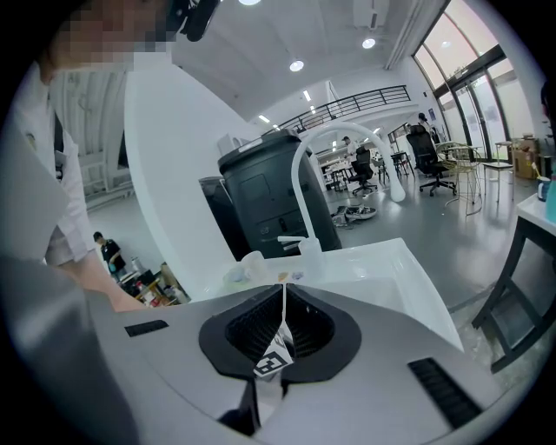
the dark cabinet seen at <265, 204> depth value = 72 cm
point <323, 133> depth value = 21 cm
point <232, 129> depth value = 217 cm
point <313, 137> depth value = 22 cm
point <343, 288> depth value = 31 cm
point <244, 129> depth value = 255 cm
